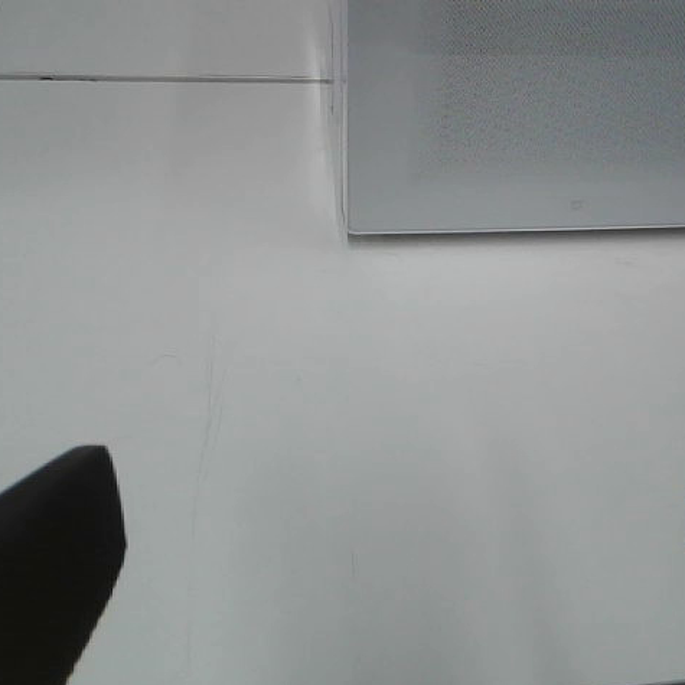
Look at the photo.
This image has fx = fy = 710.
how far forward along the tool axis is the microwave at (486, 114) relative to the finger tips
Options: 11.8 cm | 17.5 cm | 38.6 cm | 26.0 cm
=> 38.6 cm
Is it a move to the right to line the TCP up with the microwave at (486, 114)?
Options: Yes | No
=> Yes
